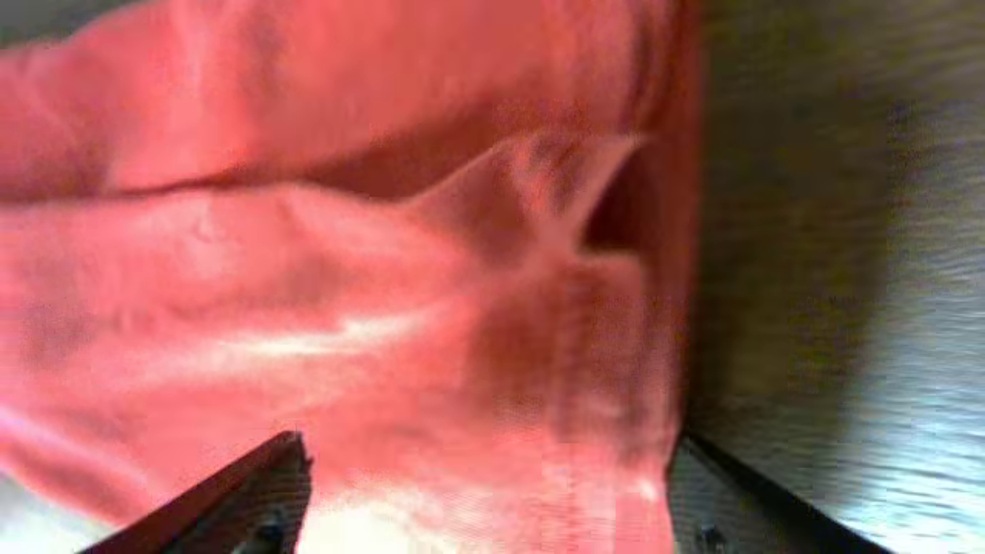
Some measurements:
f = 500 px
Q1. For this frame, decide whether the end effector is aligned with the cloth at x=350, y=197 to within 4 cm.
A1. nope

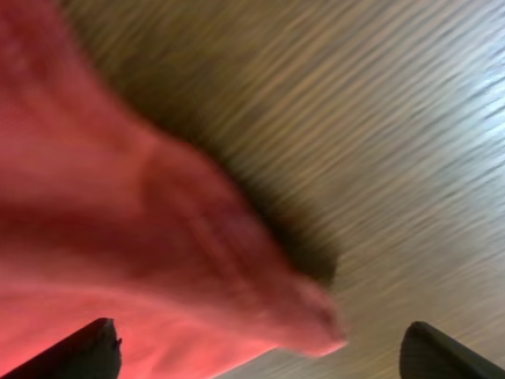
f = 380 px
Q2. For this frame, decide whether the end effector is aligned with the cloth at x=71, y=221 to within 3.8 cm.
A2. nope

